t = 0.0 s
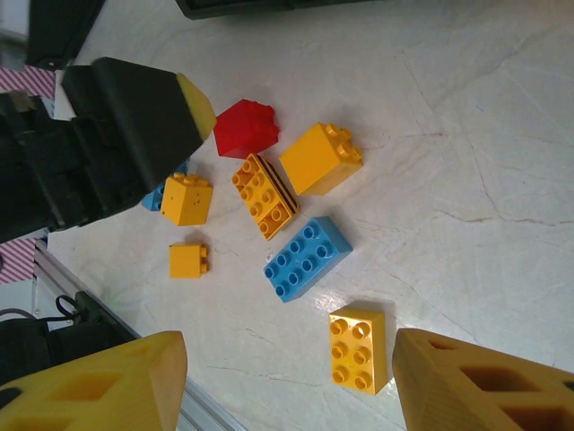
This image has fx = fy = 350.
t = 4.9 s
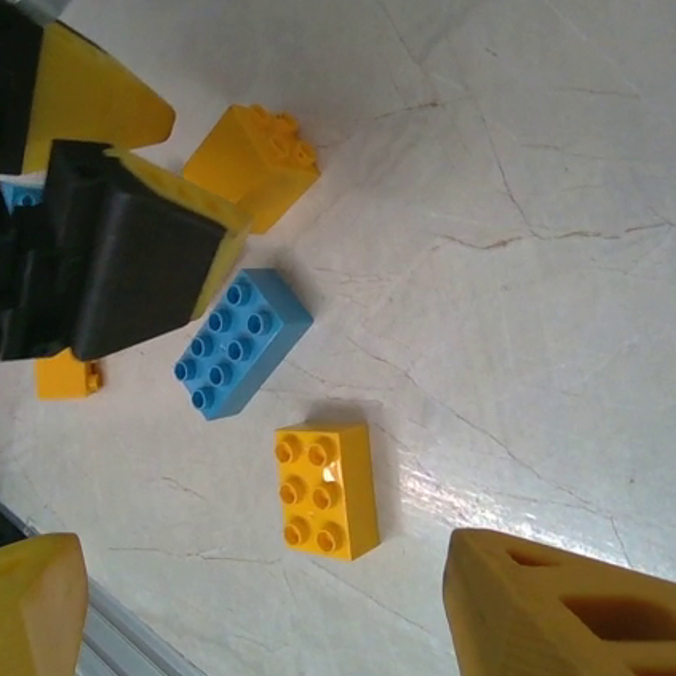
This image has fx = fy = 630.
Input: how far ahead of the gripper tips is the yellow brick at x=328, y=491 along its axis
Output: 11.1 centimetres.
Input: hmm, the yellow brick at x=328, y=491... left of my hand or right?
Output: Right.
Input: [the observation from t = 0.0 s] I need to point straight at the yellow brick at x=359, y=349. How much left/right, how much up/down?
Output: 4.6 centimetres right / 10.0 centimetres down.
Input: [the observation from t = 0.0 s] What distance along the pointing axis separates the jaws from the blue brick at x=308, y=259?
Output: 13.6 centimetres.
